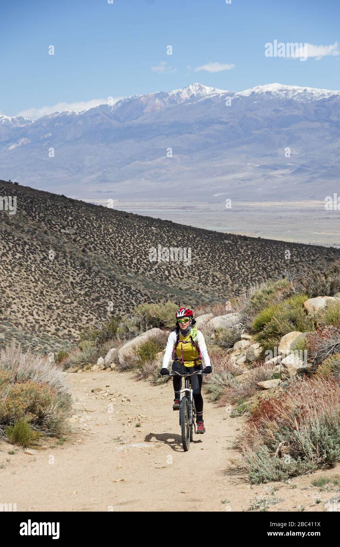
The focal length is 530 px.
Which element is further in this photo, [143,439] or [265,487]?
[143,439]

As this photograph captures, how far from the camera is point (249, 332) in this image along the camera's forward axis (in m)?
13.8

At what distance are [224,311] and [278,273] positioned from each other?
27.1 meters

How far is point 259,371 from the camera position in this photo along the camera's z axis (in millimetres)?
10117

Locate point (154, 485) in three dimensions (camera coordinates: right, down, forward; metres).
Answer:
(-0.18, 2.48, 6.23)

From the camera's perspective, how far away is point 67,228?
43625 millimetres

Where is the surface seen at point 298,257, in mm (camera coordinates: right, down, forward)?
(11896, -1435, 49031)

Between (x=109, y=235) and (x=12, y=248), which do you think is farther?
(x=109, y=235)

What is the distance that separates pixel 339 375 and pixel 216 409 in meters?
3.15

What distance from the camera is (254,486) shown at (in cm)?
579

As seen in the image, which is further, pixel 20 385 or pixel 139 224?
pixel 139 224

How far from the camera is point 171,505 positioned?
17.4ft

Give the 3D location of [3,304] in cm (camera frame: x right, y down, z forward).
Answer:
(-941, 177, 3000)

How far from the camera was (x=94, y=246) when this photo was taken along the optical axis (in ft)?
140

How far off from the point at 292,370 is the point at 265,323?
3347mm

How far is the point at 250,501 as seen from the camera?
525 centimetres

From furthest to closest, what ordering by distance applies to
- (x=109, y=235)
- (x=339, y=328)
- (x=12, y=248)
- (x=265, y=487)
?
1. (x=109, y=235)
2. (x=12, y=248)
3. (x=339, y=328)
4. (x=265, y=487)

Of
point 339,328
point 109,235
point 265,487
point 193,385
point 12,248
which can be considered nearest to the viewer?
point 265,487

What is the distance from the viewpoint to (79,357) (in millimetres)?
19000

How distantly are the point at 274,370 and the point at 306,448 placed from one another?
3.87 m

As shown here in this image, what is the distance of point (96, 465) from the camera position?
7250 millimetres

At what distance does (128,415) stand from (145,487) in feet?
14.9
